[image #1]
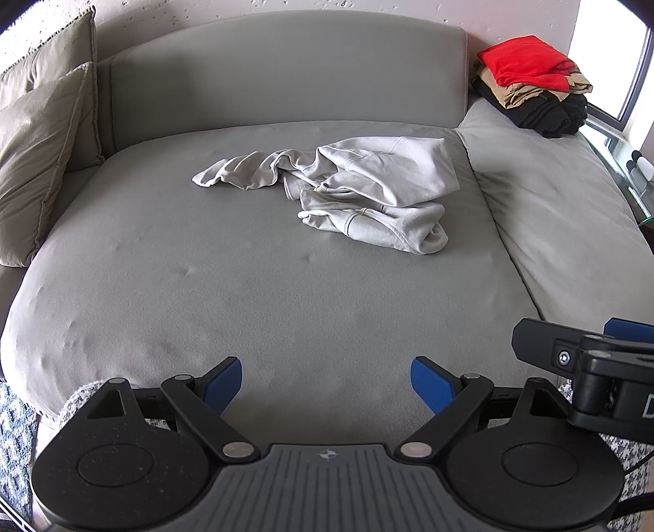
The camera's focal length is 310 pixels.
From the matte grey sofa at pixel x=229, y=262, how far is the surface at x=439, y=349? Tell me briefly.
Approximately 22.6 cm.
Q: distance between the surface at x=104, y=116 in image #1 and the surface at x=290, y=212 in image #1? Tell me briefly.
approx 63.8 cm
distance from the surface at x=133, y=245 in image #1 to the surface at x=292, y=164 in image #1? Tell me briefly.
They're about 23.7 cm apart.
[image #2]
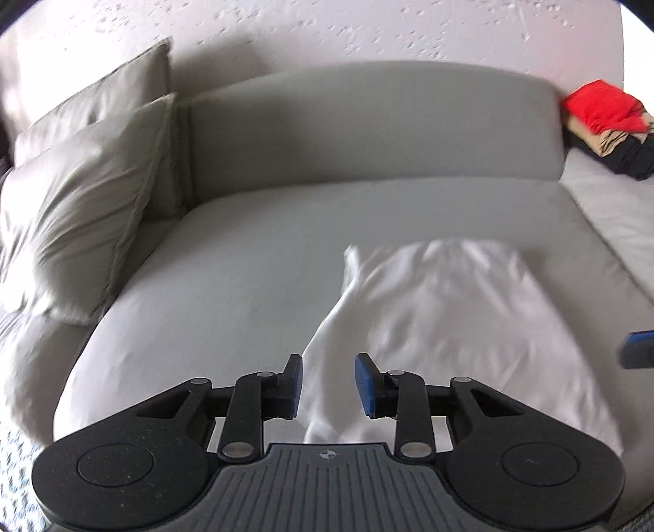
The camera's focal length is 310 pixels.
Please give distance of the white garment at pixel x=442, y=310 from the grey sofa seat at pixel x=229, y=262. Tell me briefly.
About 23.3 cm apart.
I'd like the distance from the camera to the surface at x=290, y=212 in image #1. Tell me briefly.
Maybe 35.3 cm.
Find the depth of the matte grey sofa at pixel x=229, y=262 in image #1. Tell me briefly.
Around 30.9 cm.
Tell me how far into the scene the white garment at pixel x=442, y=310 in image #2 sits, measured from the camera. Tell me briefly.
Around 22.5 cm.
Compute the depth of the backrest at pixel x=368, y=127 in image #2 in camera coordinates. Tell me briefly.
Maybe 44.1 cm.
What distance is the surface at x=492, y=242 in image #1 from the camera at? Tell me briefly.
Approximately 34.0 cm.
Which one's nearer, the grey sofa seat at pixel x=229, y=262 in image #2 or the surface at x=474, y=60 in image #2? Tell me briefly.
Should be the grey sofa seat at pixel x=229, y=262 in image #2.
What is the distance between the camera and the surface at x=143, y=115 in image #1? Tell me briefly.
Maybe 51.9 cm.
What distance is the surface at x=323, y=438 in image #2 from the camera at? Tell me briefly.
Its depth is about 16.8 cm.
